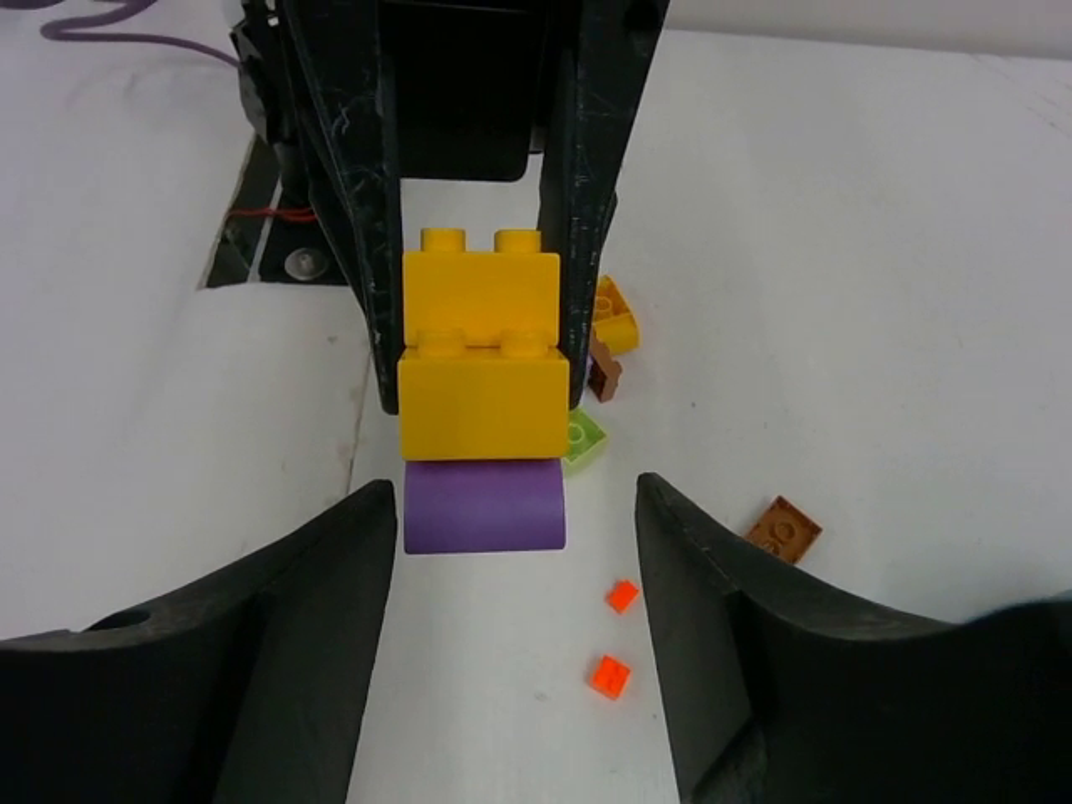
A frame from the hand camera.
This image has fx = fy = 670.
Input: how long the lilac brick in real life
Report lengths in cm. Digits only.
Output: 3.1
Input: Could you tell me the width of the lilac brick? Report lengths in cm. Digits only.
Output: 1.8
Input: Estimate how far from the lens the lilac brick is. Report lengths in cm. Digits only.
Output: 13.0
